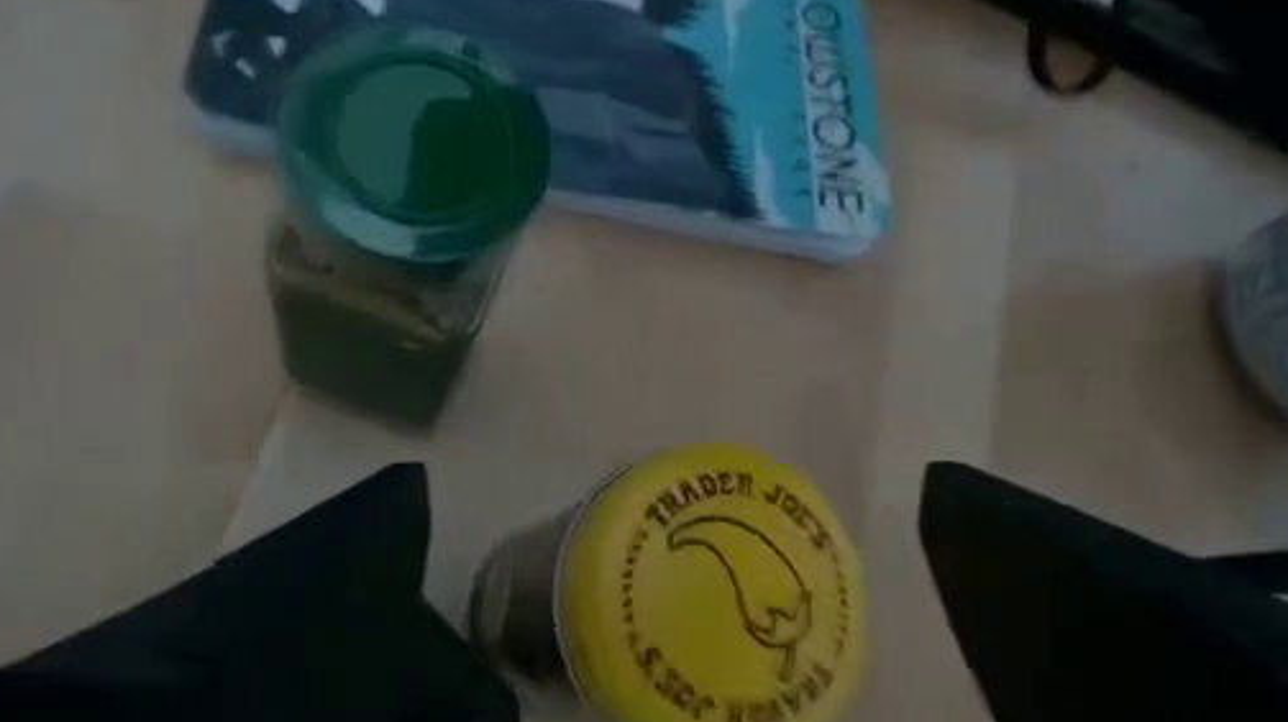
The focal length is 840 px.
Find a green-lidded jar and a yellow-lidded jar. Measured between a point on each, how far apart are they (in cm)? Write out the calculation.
Green-lidded jar: pixel (408, 213), depth ≈ 13.1 cm
Yellow-lidded jar: pixel (708, 608), depth ≈ 12.3 cm
Offset in the image plane ≈ 7.5 cm
Depth offset = 13.1 - 12.3 = 0.8 cm
Distance = √(offset in the image plane² + depth offset²) = √(7.5² + 0.8²) = 7.5 cm
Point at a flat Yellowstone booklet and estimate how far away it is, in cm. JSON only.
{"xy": [569, 32], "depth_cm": 27.4}
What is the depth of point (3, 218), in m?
0.215
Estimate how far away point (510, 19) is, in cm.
26.8
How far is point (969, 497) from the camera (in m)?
0.094
